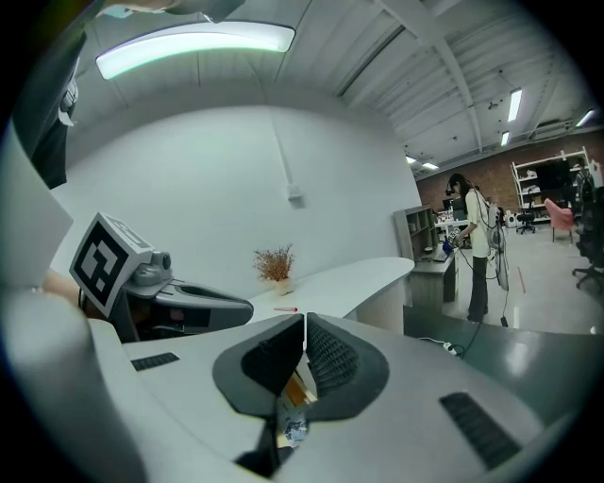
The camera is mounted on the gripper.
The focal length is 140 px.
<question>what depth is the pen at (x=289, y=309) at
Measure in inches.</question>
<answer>21.5in</answer>
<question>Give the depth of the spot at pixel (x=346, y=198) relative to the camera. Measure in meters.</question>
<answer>1.162m</answer>
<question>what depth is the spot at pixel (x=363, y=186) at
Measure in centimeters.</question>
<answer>126.4cm</answer>
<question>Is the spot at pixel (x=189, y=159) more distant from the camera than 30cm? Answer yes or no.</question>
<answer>yes</answer>
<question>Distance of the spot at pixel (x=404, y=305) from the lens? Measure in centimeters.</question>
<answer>141.0cm</answer>
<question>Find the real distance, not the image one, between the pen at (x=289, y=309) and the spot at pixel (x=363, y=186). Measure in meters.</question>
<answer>1.249m</answer>
